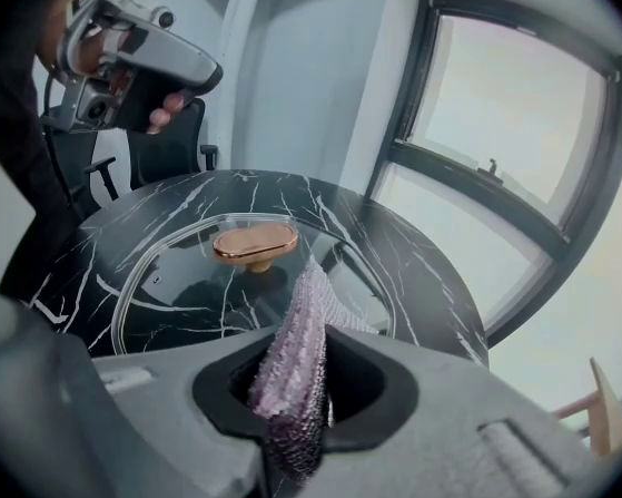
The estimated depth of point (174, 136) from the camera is 732 mm.
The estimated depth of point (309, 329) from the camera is 83 mm.
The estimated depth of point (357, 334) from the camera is 81 mm.
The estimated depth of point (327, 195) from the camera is 469 mm.
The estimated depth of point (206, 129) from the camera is 784 mm.
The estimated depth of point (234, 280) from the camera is 183 mm.
